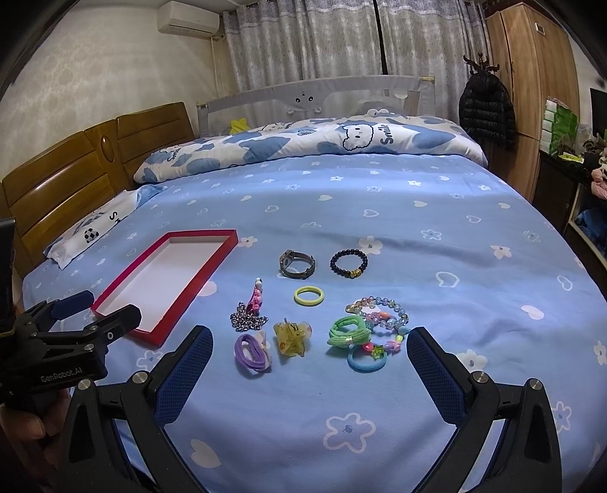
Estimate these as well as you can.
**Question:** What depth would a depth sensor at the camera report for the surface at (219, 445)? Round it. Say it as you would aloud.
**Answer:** fifteen centimetres

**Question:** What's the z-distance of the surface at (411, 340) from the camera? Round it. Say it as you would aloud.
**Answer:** ten centimetres

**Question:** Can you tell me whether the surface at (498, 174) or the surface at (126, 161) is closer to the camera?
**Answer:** the surface at (126, 161)

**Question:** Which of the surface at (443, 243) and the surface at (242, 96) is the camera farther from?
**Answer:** the surface at (242, 96)

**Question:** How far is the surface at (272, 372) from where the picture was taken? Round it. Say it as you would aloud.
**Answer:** twenty-two centimetres

